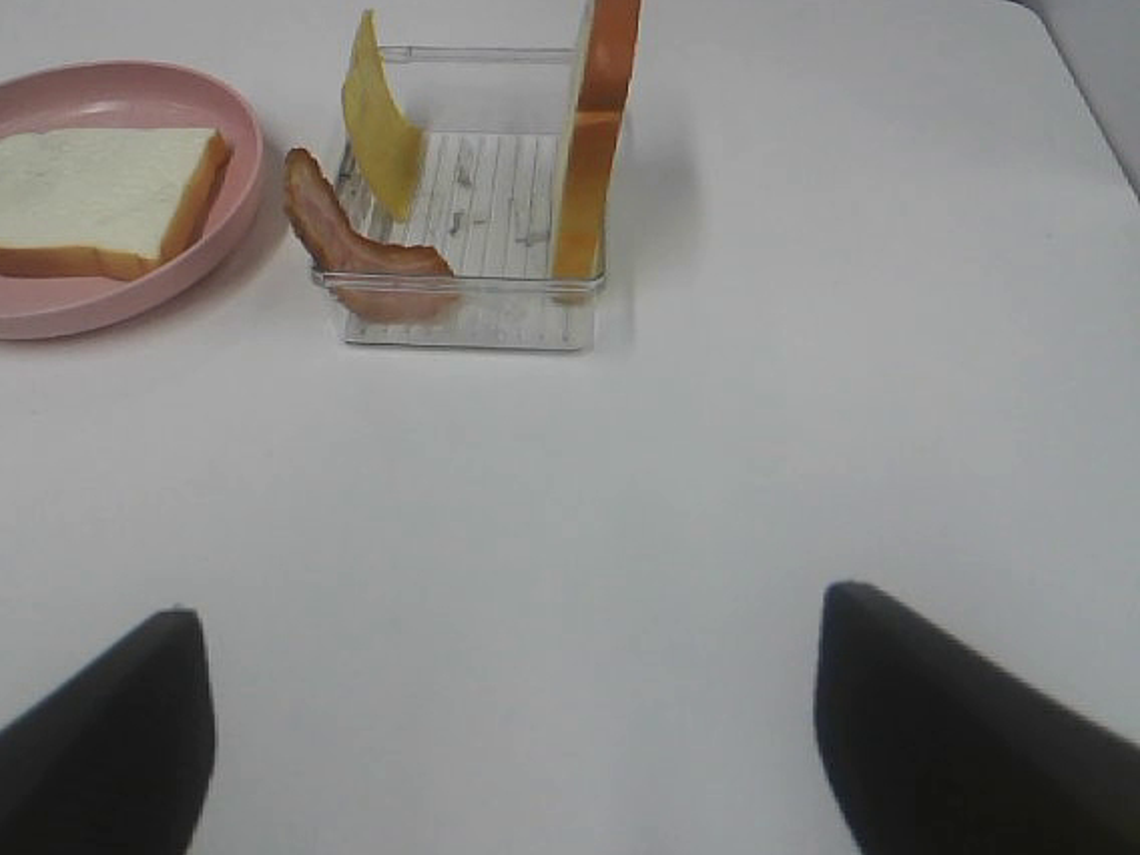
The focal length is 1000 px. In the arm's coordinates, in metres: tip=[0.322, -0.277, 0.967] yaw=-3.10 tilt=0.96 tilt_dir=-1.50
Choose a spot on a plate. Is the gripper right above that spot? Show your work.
Plate: pixel (57, 300)
Spot straight below the gripper: below the picture
Error right in the picture: about -0.219 m
Error up in the picture: about 0.283 m
Picture right, in the arm's axes = (cos(yaw), sin(yaw)) = (cos(-3.10), sin(-3.10)) = (-0.999, -0.042)
Picture up, in the arm's axes = (-sin(yaw), cos(yaw)) = (0.042, -0.999)
Move = error right * picture right + error up * picture up = -0.219 * (-0.999, -0.042) + 0.283 * (0.042, -0.999) = (0.231, -0.274) m
New position = tip + move = (0.322, -0.277) + (0.231, -0.274) = (0.553, -0.551) m
Length of the move = sqrt(0.231^2 + (-0.274)^2) = 0.358 m
Lined up (within 0.02 m)? 0.358 >= 0.02, so no
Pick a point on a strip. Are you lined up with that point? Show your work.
Strip: pixel (356, 239)
Spot straight below the gripper: below the picture
Error right in the picture: about -0.065 m
Error up in the picture: about 0.278 m
Picture right, in the arm's axes = (cos(yaw), sin(yaw)) = (cos(-3.10), sin(-3.10)) = (-0.999, -0.042)
Picture up, in the arm's axes = (-sin(yaw), cos(yaw)) = (0.042, -0.999)
Move = error right * picture right + error up * picture up = -0.065 * (-0.999, -0.042) + 0.278 * (0.042, -0.999) = (0.077, -0.275) m
New position = tip + move = (0.322, -0.277) + (0.077, -0.275) = (0.399, -0.552) m
Length of the move = sqrt(0.077^2 + (-0.275)^2) = 0.286 m
Lined up (within 0.02 m)? 0.286 >= 0.02, so no
